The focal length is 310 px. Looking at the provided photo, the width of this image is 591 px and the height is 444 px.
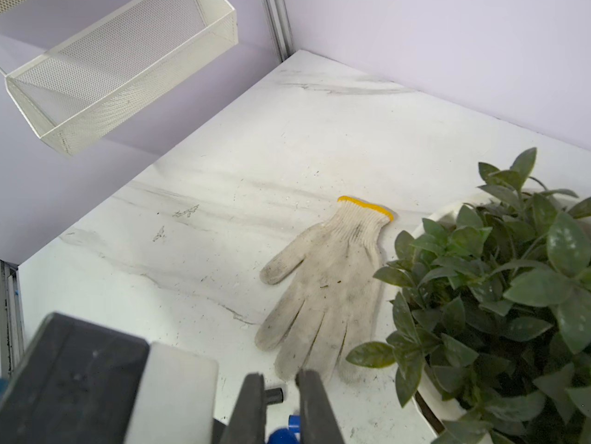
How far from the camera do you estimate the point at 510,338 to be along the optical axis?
169mm

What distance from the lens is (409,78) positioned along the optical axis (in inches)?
20.58

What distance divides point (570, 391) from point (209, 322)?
35.0 centimetres

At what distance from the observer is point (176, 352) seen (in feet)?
0.269

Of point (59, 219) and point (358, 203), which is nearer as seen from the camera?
point (358, 203)

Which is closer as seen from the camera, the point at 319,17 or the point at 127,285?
the point at 127,285

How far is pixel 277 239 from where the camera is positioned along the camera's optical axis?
0.433 meters

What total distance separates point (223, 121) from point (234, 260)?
31.2cm

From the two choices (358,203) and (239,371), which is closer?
(239,371)

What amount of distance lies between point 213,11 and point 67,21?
0.727 feet

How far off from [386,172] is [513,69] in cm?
18.7

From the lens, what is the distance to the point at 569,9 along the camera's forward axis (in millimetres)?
321

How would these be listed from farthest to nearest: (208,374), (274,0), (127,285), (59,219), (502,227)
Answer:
(274,0)
(59,219)
(127,285)
(502,227)
(208,374)

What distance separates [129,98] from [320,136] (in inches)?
11.68

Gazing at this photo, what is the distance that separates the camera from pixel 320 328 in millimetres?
348

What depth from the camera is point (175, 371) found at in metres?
0.079

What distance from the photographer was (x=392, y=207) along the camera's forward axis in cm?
41.6

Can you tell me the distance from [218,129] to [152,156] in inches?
6.38

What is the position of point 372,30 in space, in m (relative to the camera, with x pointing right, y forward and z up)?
(0.127, 0.521, 0.300)

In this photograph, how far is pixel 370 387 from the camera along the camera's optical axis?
0.313 m

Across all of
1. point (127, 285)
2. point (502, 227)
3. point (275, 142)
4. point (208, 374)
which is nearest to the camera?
point (208, 374)

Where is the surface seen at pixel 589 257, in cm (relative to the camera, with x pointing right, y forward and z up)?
(11.9, 13.4, -1.3)

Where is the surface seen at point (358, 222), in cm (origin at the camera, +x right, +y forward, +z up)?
(7.9, 40.3, 0.0)
